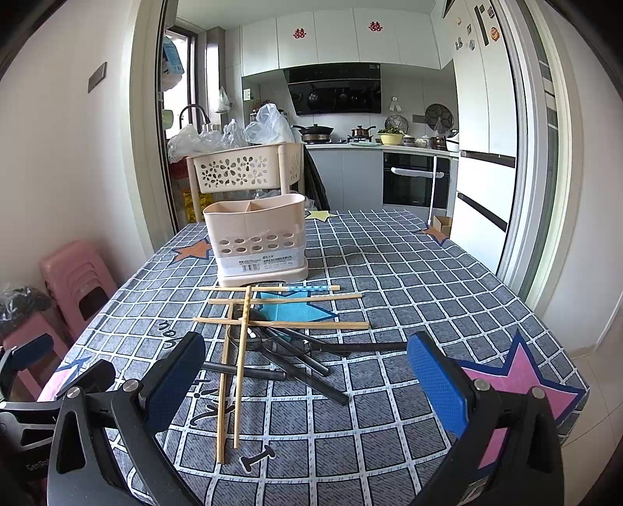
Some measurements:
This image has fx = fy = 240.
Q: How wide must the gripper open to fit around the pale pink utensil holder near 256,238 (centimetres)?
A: 14.6 cm.
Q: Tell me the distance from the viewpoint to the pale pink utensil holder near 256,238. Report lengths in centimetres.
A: 34.9 cm.
